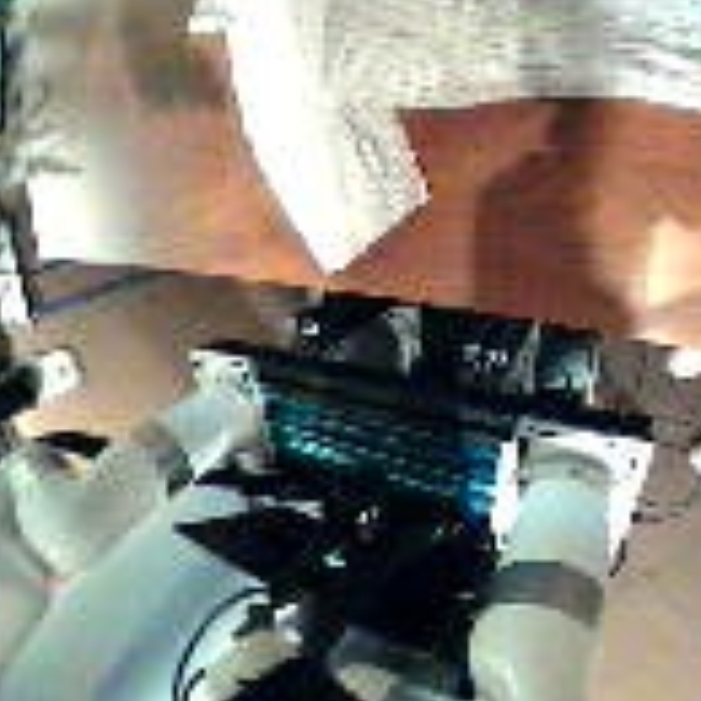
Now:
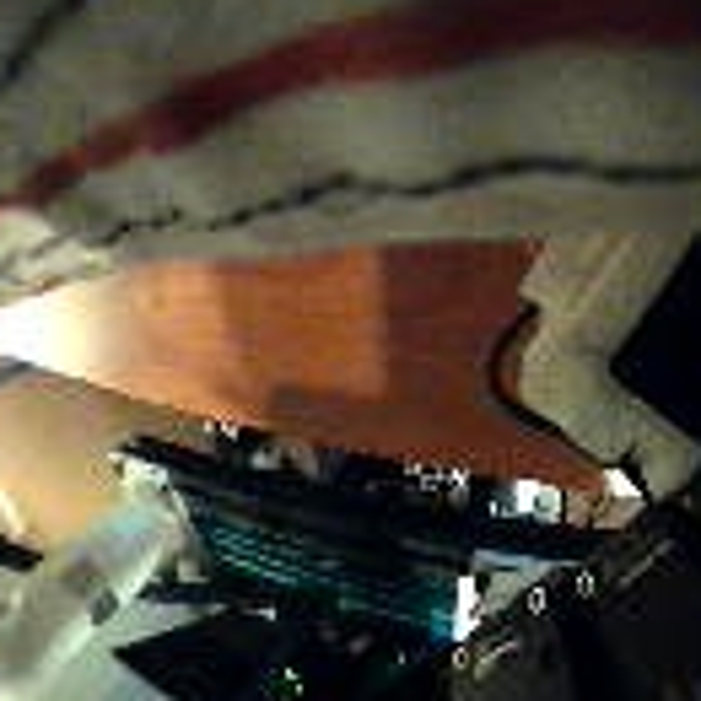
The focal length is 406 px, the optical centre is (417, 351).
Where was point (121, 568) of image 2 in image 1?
[197, 441]
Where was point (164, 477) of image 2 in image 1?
[245, 366]
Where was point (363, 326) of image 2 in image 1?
[463, 205]
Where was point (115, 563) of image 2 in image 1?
[193, 436]
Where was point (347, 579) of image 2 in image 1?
[403, 454]
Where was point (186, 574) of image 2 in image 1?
[247, 463]
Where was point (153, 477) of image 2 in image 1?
[234, 368]
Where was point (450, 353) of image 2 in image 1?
[523, 224]
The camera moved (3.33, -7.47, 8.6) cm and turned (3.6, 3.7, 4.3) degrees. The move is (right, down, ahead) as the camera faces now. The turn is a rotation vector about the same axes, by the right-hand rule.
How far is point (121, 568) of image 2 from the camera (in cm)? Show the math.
Same point in image 1: (197, 441)
Lens distortion: too large to triangulate
Depth: about 34.6 cm
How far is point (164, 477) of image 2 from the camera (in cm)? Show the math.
Same point in image 1: (245, 366)
Lens distortion: too large to triangulate
Depth: about 40.5 cm
